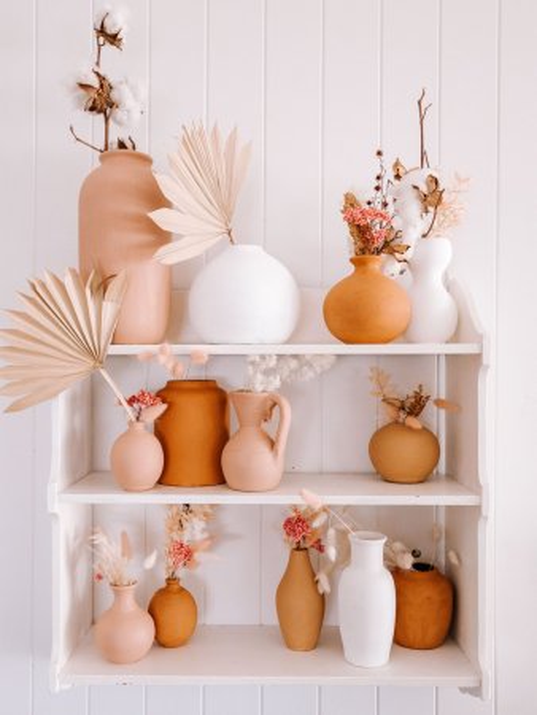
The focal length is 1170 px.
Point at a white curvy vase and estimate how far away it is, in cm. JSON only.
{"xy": [367, 602], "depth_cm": 175.1}
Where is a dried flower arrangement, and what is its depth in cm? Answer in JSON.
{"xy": [107, 89], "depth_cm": 179.7}
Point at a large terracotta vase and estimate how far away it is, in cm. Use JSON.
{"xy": [126, 240], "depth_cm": 177.3}
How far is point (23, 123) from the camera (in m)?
1.96
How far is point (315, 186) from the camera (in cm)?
194.3
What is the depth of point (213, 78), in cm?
195.1
